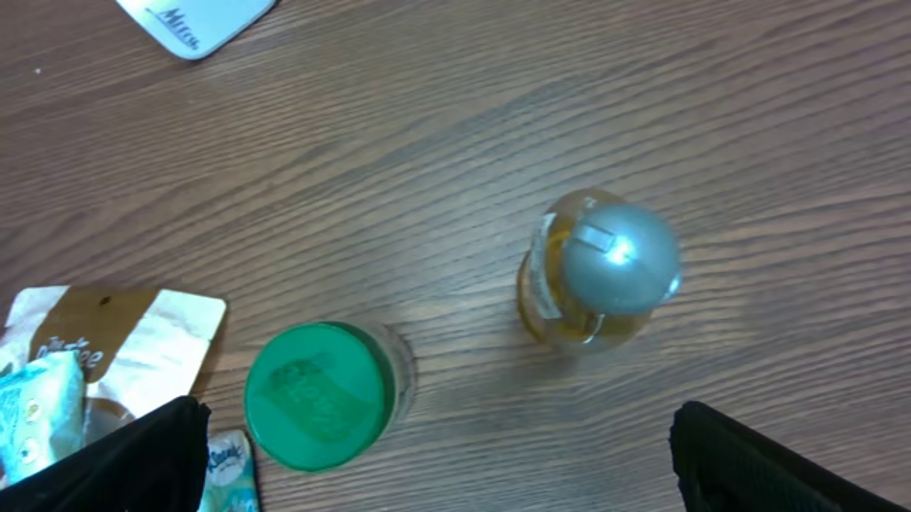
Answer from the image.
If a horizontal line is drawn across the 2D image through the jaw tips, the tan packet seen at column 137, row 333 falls above it.
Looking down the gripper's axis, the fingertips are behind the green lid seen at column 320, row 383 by 0.090 m.
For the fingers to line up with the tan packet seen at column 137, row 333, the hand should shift 0.189 m left.
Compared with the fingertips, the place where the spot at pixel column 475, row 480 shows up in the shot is lower.
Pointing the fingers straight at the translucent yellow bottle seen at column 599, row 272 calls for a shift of 0.039 m right and 0.016 m up.
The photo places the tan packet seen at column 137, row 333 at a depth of 0.274 m.
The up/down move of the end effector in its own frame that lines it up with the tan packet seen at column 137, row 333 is 0.086 m down.
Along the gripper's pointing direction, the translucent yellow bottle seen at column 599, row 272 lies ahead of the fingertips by 0.038 m.
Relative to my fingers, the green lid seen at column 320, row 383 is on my left.
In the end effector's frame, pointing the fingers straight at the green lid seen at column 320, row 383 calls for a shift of 0.058 m left and 0.066 m down.
